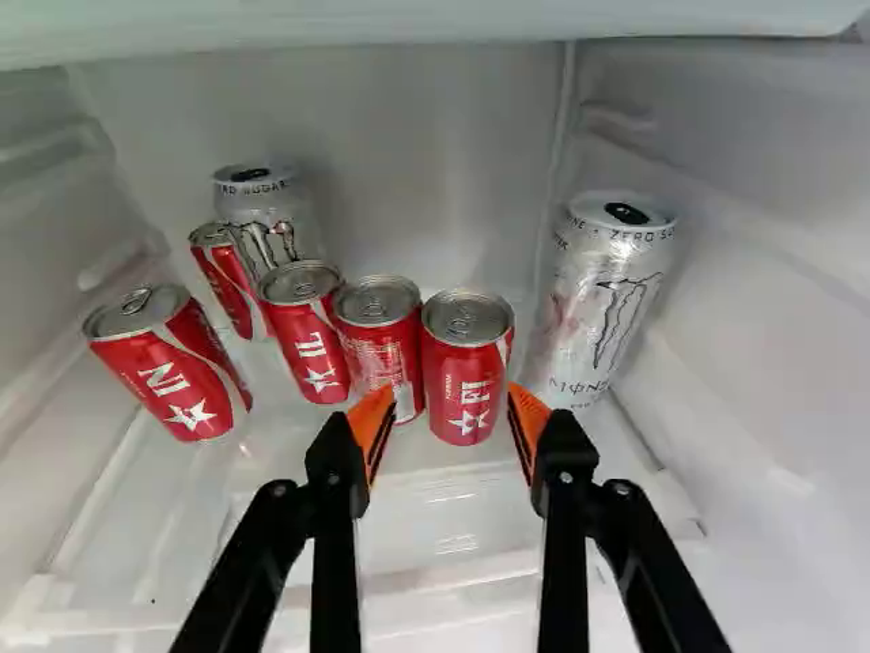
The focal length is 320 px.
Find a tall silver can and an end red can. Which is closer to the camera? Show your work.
Tall silver can: pixel (608, 252), depth ≈ 16.4 cm
End red can: pixel (294, 291), depth ≈ 20.9 cm
Compare the depths: 16.4 < 20.9
Closer to the camera: tall silver can
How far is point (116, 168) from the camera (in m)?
0.26
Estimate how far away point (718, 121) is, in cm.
15.7
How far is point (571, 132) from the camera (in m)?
0.29
